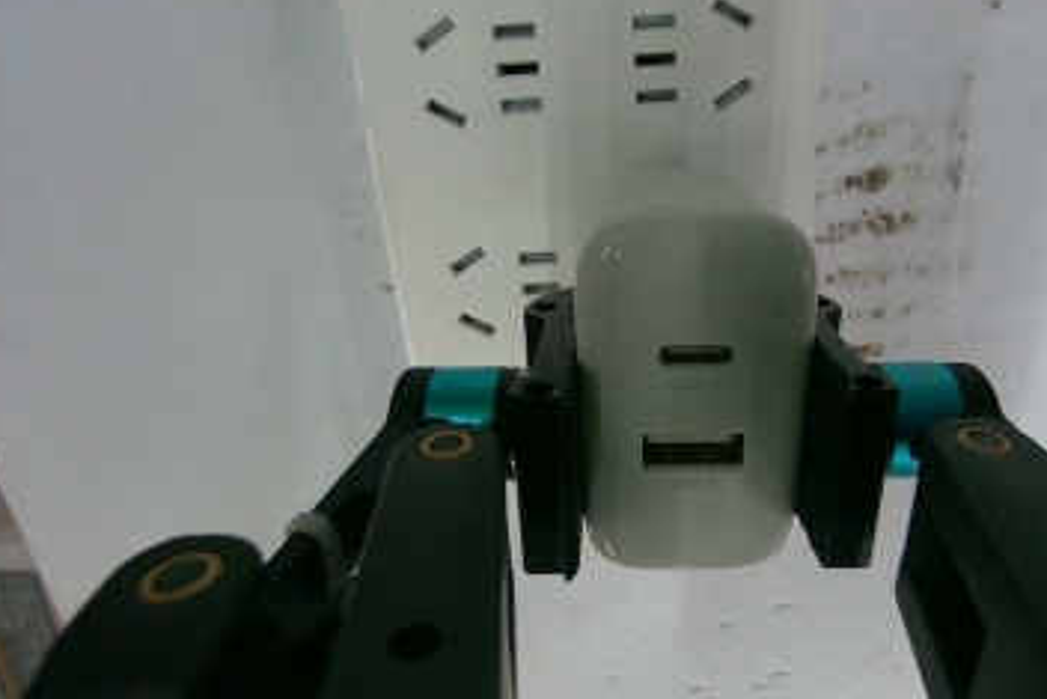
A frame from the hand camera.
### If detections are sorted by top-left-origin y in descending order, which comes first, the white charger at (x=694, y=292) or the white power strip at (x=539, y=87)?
The white charger.

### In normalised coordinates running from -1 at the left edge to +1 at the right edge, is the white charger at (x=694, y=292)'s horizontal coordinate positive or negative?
Positive.

